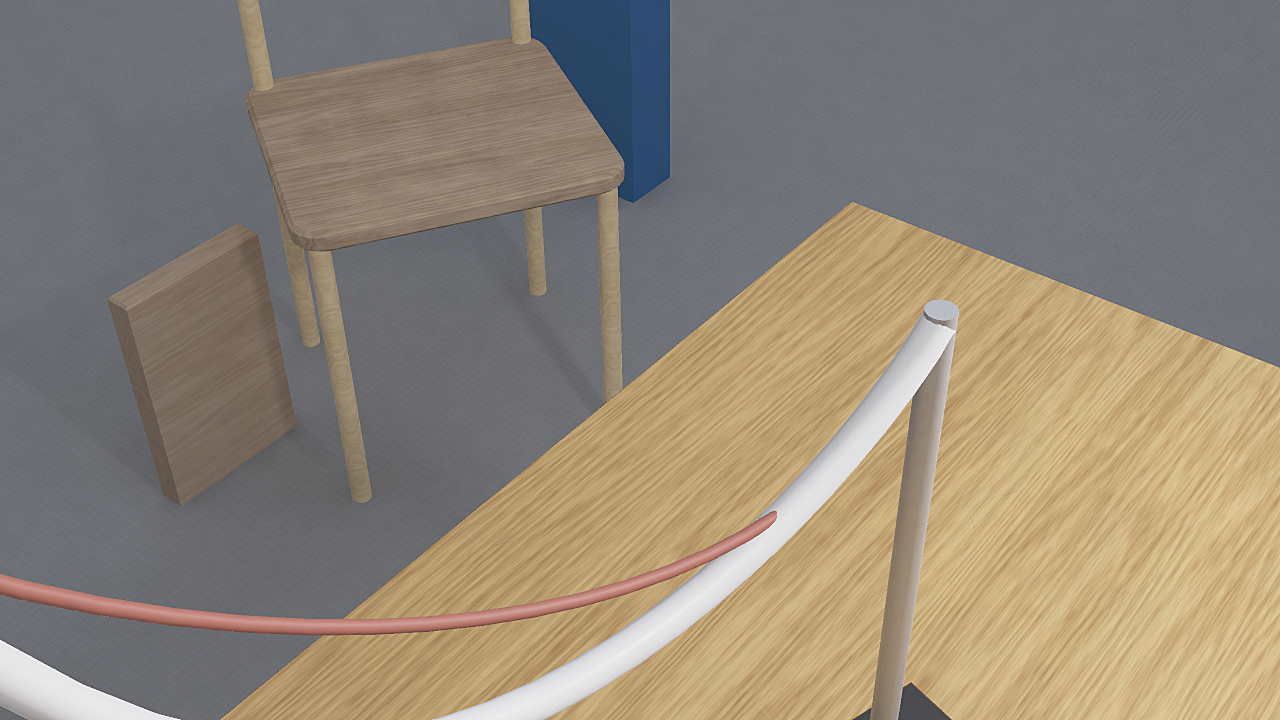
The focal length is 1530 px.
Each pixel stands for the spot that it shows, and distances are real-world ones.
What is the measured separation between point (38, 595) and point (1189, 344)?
82.4 cm

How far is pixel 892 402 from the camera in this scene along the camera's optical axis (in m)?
0.562

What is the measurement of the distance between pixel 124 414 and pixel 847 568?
171.1cm

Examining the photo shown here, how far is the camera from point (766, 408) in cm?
97.4

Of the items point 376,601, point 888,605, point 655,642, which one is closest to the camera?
point 655,642

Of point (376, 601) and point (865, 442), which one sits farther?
point (376, 601)

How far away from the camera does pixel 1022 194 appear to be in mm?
2765

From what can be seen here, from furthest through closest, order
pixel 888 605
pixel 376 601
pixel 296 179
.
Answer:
pixel 296 179 → pixel 376 601 → pixel 888 605

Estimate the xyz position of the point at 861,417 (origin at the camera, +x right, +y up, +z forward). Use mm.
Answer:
(81, -21, 564)

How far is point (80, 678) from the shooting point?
6.322 feet

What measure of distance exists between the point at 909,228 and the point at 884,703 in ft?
1.682

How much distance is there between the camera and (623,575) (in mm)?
864

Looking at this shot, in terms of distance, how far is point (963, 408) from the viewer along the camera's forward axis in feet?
3.188

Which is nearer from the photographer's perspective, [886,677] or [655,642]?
[655,642]

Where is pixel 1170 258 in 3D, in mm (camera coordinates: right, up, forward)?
(902, 173, 2606)

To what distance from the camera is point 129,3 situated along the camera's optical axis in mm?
3410

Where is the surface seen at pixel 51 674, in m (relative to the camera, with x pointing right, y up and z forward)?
(-0.152, -0.081, 0.396)

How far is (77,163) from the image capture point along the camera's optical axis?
9.466 feet

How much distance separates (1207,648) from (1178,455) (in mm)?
154

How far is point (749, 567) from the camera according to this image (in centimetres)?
56.0

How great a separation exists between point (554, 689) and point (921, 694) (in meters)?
0.305

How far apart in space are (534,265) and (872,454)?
5.288 feet
